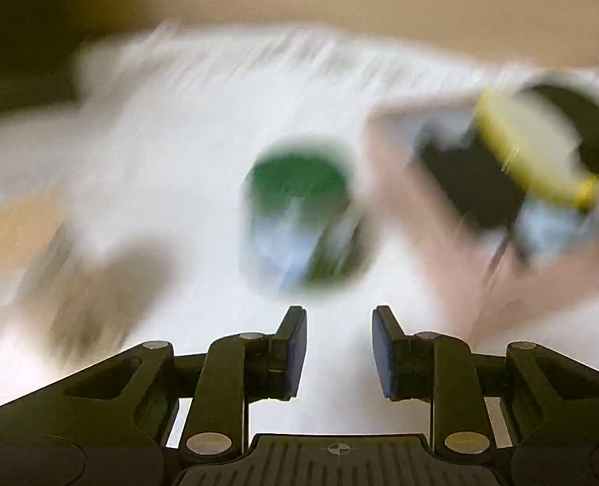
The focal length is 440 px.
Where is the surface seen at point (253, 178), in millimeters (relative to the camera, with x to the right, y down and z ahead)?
(-27, -37, 252)

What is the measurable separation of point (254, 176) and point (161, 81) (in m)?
0.23

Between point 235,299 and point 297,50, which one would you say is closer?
point 235,299

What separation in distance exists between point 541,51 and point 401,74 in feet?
0.55

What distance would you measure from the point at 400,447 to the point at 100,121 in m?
0.44

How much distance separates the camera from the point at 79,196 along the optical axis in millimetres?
373

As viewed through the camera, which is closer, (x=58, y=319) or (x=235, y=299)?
(x=58, y=319)

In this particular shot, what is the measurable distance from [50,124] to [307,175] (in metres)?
0.33

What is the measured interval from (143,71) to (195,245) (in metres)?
0.21

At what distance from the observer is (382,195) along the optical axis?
0.33 m

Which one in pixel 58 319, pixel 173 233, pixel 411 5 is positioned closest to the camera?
pixel 58 319

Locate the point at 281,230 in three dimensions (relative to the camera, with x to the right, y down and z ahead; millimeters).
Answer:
(-10, -7, 247)

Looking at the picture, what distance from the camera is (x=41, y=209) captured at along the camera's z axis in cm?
21.9

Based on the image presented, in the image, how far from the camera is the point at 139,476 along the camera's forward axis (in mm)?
54

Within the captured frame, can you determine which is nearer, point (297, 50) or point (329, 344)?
point (329, 344)

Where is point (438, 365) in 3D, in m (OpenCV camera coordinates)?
(0.028, 0.026, 0.086)

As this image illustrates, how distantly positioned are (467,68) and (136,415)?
443 mm

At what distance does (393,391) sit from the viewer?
0.329 feet

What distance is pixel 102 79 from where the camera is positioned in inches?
15.47

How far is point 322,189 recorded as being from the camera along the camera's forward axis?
0.809 feet

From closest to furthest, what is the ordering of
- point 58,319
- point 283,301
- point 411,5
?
point 58,319
point 283,301
point 411,5

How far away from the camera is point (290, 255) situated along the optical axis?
0.26 m

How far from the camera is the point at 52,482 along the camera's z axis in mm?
49
